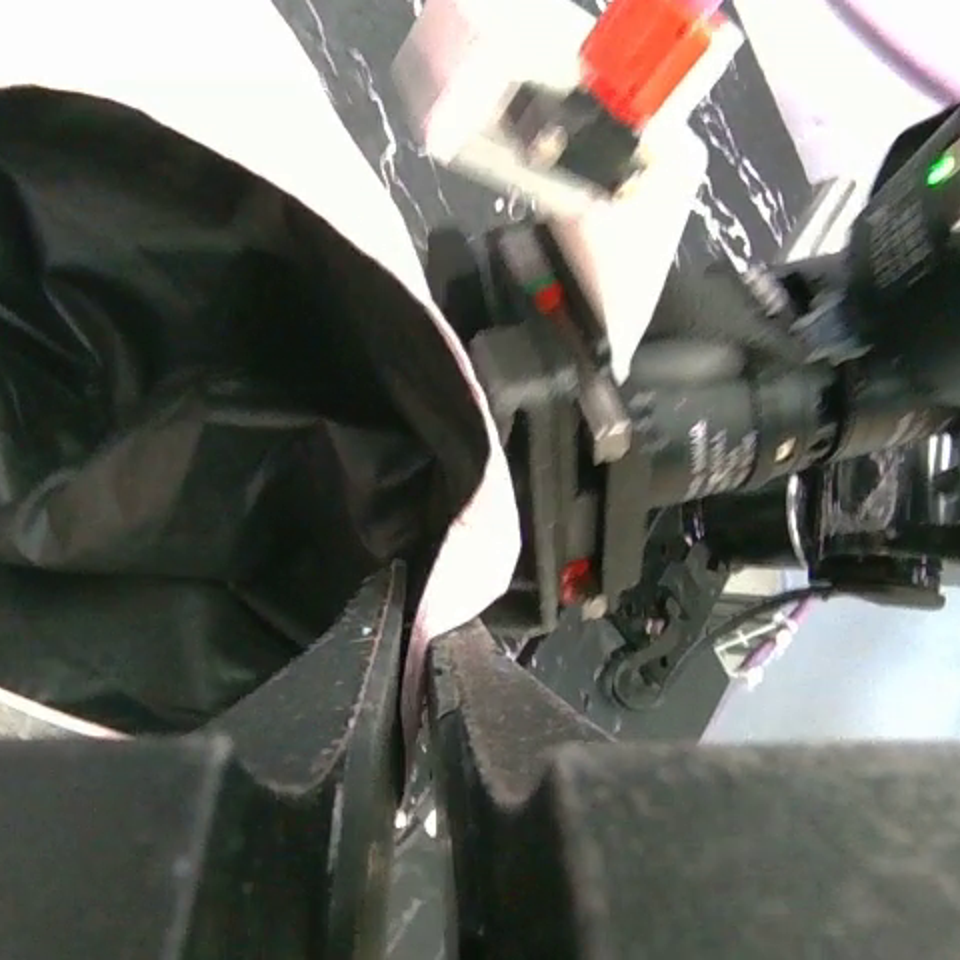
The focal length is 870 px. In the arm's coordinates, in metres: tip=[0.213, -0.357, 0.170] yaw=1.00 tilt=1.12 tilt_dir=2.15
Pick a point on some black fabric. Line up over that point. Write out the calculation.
Black fabric: pixel (113, 419)
Going straight down, the gripper lands at: (130, 580)
Gap right in the image ≈ -0.009 m
Gap up in the image ≈ 0.044 m
Image right, in the arm's axes = (cos(yaw), sin(yaw)) = (cos(1.00), sin(1.00)) = (0.540, 0.841)
Image up, in the arm's axes = (-sin(yaw), cos(yaw)) = (-0.841, 0.540)
Move = gap right × image right + gap up × image up = -0.009 × (0.540, 0.841) + 0.044 × (-0.841, 0.540) = (-0.042, 0.016) m
New position = tip + move = (0.213, -0.357) + (-0.042, 0.016) = (0.171, -0.341) m
Length of the move = √((-0.042)² + 0.016²) = 0.045 m
Lined up already (within 0.02 m)? 0.045 ≥ 0.02, so no
